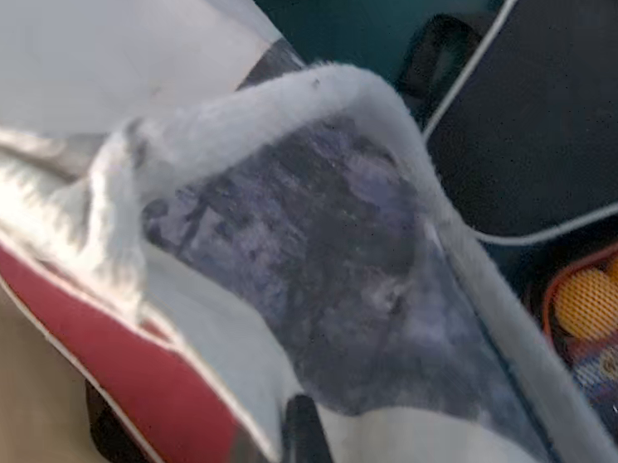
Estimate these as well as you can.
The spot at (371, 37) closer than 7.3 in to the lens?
No
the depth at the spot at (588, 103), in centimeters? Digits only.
35.2
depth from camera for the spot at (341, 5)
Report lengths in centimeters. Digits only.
36.7
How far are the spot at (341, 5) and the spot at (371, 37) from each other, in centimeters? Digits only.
2.9
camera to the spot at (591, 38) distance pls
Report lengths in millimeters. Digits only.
354
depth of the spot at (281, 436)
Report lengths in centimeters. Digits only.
8.7
